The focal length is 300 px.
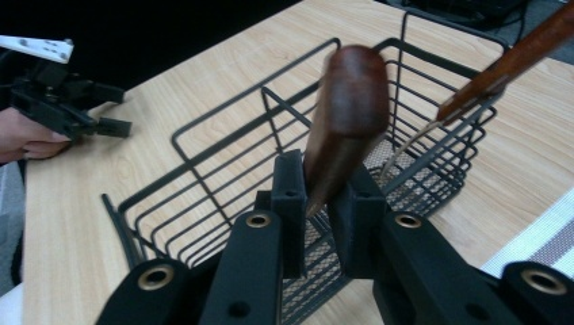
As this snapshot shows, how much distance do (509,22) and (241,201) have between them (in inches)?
64.97

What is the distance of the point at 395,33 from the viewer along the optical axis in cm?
43.1

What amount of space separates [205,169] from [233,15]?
500 millimetres

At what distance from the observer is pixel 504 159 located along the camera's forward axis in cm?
26.7

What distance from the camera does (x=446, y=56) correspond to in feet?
1.231

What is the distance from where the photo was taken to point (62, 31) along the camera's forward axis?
0.512 metres

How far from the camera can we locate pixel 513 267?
57 millimetres

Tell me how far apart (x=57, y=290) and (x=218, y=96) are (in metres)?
0.287

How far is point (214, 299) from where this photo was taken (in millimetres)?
49

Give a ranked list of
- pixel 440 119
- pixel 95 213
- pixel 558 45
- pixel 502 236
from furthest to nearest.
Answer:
pixel 95 213 > pixel 502 236 > pixel 440 119 > pixel 558 45

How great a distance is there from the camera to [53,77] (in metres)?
0.350

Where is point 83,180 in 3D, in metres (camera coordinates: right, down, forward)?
(-0.258, 0.024, 0.370)

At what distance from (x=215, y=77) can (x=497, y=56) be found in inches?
14.94

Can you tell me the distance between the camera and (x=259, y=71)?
443mm

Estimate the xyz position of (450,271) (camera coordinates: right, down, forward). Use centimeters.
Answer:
(3.0, 2.0, 5.4)

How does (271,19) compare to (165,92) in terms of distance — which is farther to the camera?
(271,19)

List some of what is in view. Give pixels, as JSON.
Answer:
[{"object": "wooden-handled utensil", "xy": [347, 122]}]

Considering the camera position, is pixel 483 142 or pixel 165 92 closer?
pixel 483 142
